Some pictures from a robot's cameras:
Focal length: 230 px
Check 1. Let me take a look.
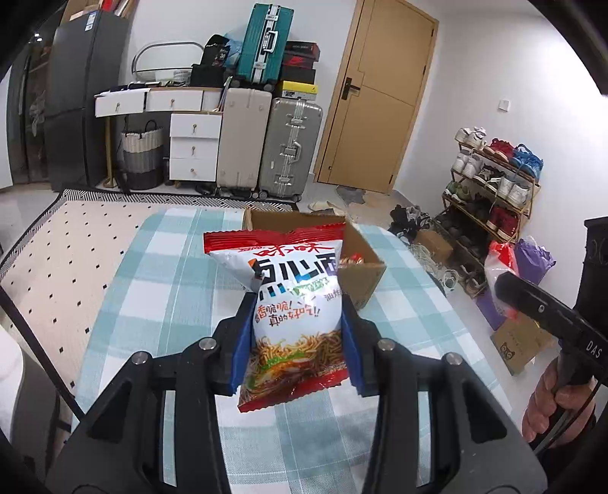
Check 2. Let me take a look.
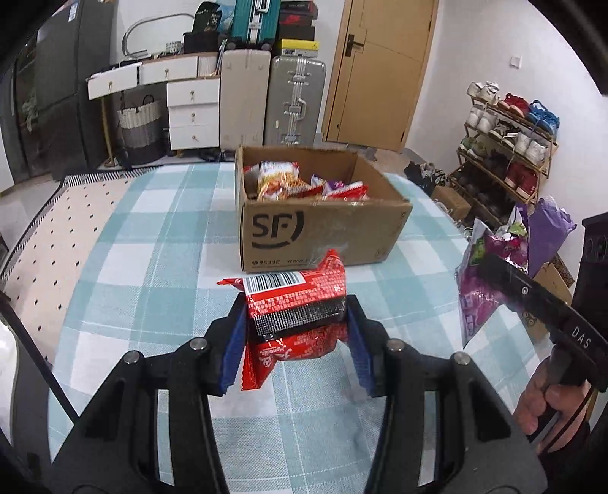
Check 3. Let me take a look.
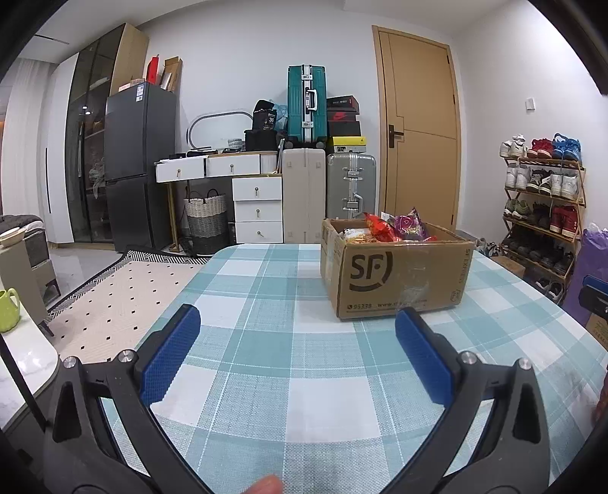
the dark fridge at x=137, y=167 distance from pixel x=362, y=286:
2.32 m.
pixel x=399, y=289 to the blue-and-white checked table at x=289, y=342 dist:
0.19 m.
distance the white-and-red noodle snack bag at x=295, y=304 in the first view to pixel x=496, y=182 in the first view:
2.10 m.
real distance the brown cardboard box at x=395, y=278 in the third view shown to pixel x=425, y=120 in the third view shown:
3.22 m.
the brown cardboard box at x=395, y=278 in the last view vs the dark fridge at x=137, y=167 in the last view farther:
The dark fridge.
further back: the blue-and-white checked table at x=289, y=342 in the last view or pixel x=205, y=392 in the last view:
The blue-and-white checked table at x=289, y=342 in the last view.
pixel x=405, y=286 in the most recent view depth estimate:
0.34 m.
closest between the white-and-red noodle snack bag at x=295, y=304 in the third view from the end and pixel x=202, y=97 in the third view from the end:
The white-and-red noodle snack bag at x=295, y=304 in the third view from the end.
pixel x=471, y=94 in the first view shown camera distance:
1.79 m.
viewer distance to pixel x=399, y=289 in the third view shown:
0.34 m.
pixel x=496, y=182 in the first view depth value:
1.35 m.
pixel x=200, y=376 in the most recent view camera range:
0.23 m.
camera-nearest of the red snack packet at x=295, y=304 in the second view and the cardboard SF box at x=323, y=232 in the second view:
The red snack packet.
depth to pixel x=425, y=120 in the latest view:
2.55 m.
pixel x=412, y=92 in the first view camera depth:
2.55 m.
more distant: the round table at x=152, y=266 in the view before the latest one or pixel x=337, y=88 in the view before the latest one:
Pixel x=337, y=88 in the view before the latest one.
